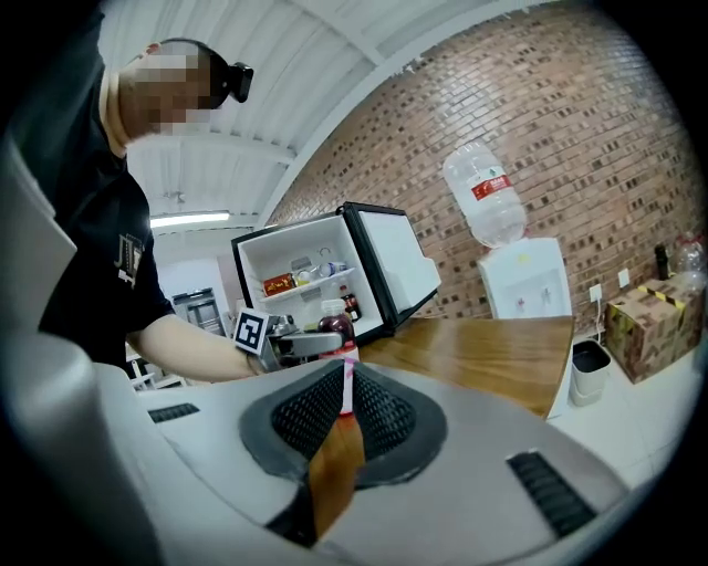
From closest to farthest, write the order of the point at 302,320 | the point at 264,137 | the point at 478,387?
the point at 478,387 < the point at 302,320 < the point at 264,137

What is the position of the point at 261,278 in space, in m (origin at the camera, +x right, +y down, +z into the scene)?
(-0.391, -0.002, 0.672)

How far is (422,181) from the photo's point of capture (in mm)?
1019

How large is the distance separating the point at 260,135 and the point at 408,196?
1873mm

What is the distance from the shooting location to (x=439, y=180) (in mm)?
943

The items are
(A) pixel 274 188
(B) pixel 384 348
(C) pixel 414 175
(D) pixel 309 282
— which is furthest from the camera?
(A) pixel 274 188

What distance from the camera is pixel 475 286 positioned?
94.3cm

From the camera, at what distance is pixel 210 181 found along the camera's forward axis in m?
1.709

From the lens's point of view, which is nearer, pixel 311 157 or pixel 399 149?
pixel 399 149

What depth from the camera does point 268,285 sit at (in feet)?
1.820

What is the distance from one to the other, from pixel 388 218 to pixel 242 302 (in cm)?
431.4

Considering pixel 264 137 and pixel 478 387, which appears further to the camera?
pixel 264 137

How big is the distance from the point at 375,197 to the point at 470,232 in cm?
76.4

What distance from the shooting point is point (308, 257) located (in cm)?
76.9

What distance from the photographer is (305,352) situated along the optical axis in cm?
23.3

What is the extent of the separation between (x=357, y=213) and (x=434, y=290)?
1.460 ft

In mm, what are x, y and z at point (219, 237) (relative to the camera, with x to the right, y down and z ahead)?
(-2619, -821, 2749)

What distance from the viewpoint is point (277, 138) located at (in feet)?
5.252

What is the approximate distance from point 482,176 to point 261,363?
87.4 cm

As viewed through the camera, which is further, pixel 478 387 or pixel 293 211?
pixel 293 211

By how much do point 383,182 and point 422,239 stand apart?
1.788 feet

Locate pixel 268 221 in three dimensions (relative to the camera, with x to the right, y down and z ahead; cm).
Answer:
(-140.7, -95.8, 255.8)

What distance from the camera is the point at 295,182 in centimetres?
190.1
